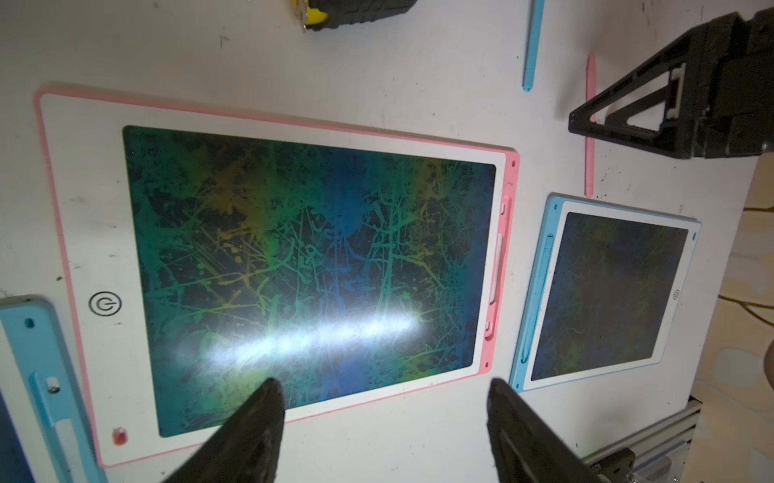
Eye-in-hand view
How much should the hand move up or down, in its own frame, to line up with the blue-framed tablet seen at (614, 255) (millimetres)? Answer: 61 down
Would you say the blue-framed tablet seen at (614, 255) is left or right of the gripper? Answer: right
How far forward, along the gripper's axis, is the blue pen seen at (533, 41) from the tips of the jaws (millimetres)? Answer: 192
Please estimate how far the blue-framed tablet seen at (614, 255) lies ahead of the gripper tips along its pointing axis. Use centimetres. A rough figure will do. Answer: 20
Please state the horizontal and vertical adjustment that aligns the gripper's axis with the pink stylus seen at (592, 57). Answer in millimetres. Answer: 183 to the right and 115 up
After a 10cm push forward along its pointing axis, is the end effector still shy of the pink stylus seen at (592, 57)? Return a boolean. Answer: true
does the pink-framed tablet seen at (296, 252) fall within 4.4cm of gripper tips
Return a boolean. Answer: false
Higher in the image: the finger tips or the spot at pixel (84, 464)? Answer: the finger tips
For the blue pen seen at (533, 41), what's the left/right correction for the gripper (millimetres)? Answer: 116 to the right
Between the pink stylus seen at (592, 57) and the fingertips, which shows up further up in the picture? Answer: the pink stylus seen at (592, 57)
